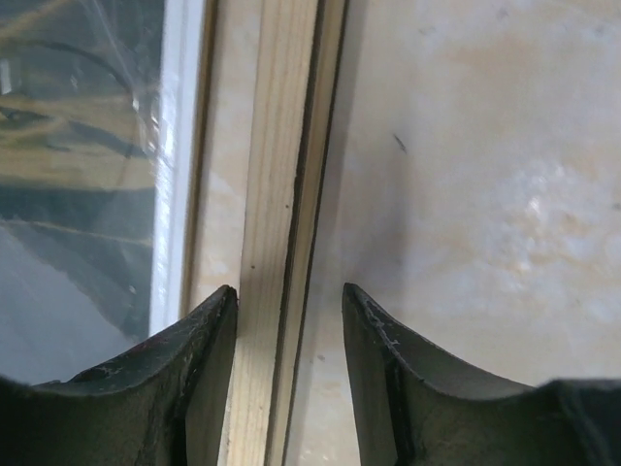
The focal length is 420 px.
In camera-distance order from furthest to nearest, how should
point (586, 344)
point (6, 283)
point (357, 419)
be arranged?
point (6, 283) → point (586, 344) → point (357, 419)

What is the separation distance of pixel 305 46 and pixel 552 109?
0.074 meters

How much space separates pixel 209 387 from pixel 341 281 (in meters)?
0.067

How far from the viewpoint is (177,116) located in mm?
142

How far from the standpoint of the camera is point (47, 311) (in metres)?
0.179

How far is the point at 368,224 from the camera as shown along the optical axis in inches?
5.59

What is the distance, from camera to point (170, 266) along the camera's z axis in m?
0.161

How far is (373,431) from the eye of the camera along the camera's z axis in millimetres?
94

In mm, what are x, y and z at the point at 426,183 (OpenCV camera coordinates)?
(37, -16, 135)

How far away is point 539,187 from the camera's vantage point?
0.420ft

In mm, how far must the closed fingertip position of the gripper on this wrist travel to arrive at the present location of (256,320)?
16

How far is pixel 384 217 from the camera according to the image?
0.140 meters

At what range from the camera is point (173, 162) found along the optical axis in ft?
0.482

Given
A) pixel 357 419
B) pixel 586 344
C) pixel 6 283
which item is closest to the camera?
pixel 357 419

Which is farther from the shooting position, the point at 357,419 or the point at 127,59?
the point at 127,59

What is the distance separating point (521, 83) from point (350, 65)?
50mm

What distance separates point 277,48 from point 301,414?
0.449 feet

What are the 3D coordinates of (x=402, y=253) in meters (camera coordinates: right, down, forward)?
(0.031, 0.007, 0.143)

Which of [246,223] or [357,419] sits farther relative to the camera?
[246,223]

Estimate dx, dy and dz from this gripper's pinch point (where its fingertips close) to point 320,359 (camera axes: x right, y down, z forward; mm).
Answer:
(11, 27, 12)

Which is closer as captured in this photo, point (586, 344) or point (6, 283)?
point (586, 344)

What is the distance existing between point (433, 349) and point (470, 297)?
0.058 meters

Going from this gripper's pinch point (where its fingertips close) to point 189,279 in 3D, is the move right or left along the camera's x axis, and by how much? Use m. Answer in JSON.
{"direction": "left", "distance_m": 0.040}

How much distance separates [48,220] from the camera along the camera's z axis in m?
0.165

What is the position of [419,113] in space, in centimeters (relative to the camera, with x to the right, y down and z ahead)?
(3.3, -3.7, 12.9)

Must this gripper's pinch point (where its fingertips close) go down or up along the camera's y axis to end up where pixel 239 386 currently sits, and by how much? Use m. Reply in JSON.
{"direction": "down", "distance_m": 0.037}
